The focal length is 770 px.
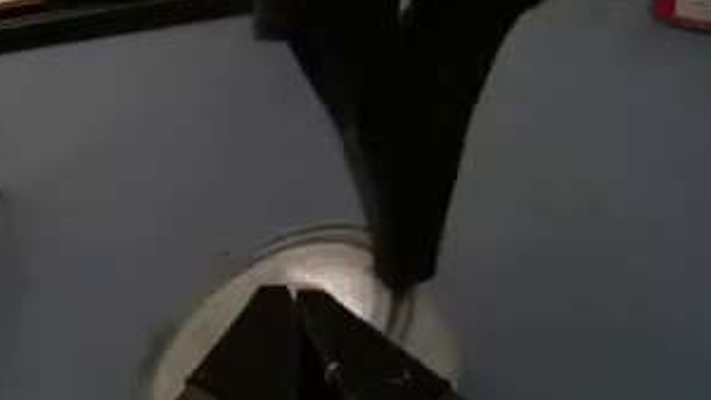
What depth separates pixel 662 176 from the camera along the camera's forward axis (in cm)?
32.3

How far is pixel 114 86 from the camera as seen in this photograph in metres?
0.462

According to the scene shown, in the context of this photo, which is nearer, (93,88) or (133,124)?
(133,124)

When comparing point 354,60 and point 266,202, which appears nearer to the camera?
point 354,60

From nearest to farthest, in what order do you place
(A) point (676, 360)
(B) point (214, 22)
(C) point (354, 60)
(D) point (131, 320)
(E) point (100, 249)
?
(C) point (354, 60)
(A) point (676, 360)
(D) point (131, 320)
(E) point (100, 249)
(B) point (214, 22)

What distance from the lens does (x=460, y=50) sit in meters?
0.179

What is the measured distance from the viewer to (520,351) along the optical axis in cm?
25.1

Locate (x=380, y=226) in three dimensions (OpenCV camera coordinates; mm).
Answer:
(5, 6, 188)

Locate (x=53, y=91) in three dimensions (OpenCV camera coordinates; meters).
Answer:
(-0.192, -0.070, 0.467)

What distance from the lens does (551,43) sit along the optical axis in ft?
1.430

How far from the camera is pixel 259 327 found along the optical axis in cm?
8.9

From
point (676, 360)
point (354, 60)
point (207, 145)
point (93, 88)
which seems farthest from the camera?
point (93, 88)

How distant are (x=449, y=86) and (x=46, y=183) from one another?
0.258 meters

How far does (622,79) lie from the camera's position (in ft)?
1.295

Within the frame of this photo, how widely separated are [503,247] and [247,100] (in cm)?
18.4

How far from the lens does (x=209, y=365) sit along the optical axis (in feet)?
0.254

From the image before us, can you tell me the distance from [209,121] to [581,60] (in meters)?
0.195

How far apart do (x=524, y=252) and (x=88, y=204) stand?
195 millimetres

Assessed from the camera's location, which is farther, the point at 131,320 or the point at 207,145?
the point at 207,145

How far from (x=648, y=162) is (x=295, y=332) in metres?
0.275

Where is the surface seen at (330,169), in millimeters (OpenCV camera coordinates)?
(-12, -14, 354)

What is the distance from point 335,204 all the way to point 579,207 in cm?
9.5

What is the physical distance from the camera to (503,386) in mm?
240
